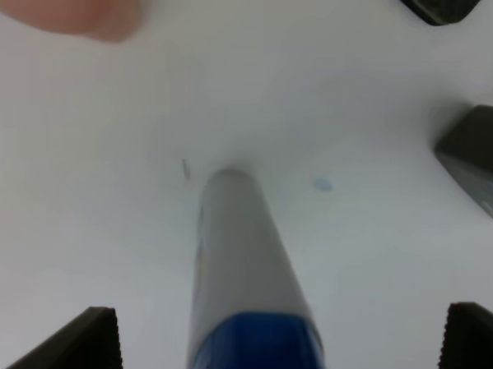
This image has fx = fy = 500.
The bottle near (101, 20) is located 0.175 metres from the end effector's fingertips.
